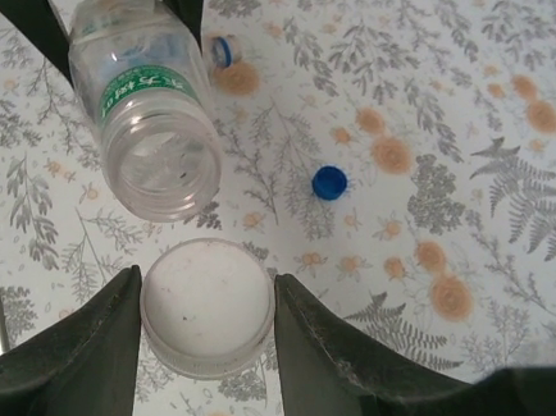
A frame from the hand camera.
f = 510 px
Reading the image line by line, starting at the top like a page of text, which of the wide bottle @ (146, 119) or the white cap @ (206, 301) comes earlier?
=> the wide bottle
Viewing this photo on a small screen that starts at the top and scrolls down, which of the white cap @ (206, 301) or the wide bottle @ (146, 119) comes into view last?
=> the white cap
